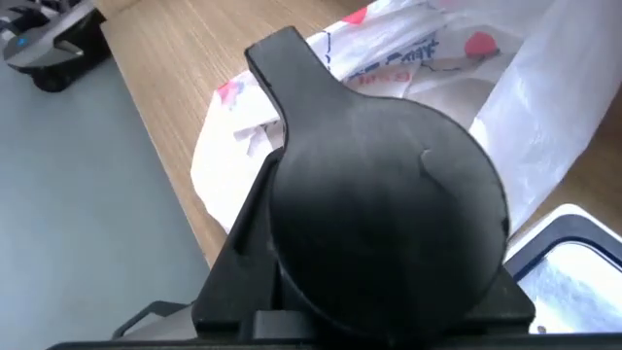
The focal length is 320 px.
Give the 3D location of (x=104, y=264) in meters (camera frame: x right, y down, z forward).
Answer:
(-0.719, 0.317, 1.107)

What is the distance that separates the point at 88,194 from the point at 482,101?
1.43m

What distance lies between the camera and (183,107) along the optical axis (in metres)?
0.37

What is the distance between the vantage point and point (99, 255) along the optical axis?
1.13 meters

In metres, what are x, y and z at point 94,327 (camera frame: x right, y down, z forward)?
(-0.688, 0.488, 1.009)

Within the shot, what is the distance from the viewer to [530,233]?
0.18 meters

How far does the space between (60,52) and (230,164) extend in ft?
5.77

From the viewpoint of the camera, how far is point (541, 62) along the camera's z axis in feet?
0.70

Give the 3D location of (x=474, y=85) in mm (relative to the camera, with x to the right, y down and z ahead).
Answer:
(153, -83, 297)

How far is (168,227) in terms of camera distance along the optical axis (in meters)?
1.14

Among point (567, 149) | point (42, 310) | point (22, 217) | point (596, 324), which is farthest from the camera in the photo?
point (22, 217)

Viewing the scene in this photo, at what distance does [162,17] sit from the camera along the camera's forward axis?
0.47 m

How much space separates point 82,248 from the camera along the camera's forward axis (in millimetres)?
1151

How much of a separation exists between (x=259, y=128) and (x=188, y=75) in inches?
6.22

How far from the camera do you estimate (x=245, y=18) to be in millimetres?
423

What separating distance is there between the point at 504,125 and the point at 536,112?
0.066ft

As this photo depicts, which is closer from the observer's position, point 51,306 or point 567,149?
point 567,149

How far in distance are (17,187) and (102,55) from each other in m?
0.74

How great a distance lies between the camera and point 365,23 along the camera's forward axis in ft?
0.92

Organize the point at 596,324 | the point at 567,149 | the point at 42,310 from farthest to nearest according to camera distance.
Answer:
the point at 42,310
the point at 567,149
the point at 596,324

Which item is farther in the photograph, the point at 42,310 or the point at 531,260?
the point at 42,310

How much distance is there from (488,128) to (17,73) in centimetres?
234.0

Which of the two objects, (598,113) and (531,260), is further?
(598,113)
